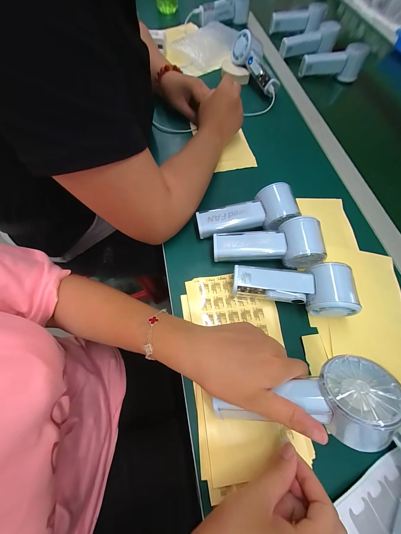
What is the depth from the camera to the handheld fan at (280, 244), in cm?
29.0
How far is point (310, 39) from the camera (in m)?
0.522
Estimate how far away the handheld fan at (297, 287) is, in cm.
26.4
